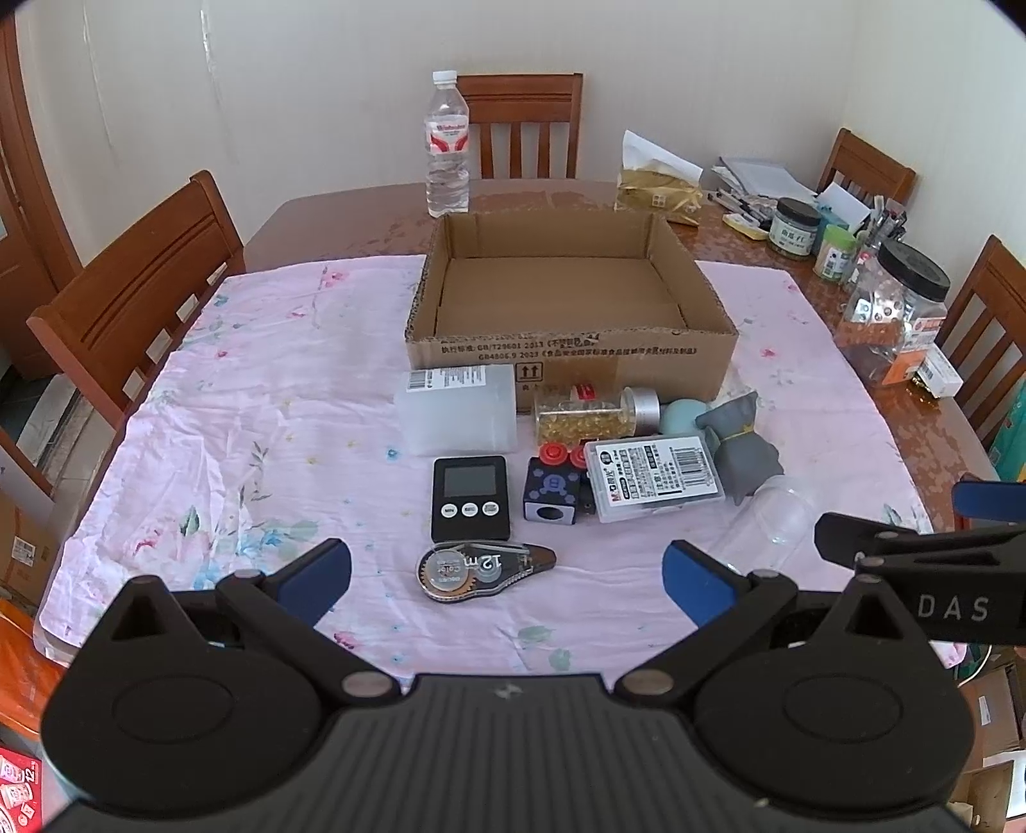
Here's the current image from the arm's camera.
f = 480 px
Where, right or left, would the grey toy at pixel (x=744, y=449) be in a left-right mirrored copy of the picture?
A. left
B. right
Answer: A
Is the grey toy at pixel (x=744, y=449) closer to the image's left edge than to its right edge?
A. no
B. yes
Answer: A
